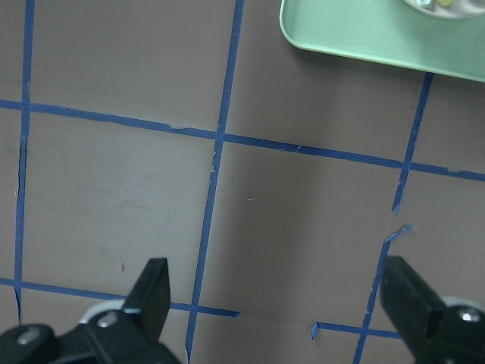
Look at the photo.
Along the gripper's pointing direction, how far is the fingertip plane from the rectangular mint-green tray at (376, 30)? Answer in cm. Estimated 29.4 centimeters.
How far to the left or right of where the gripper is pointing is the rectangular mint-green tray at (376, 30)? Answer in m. Just about 0.130 meters right.
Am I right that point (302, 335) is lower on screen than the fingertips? Yes.
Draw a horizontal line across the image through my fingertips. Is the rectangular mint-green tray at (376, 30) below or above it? The rectangular mint-green tray at (376, 30) appears above the fingertips in the image.
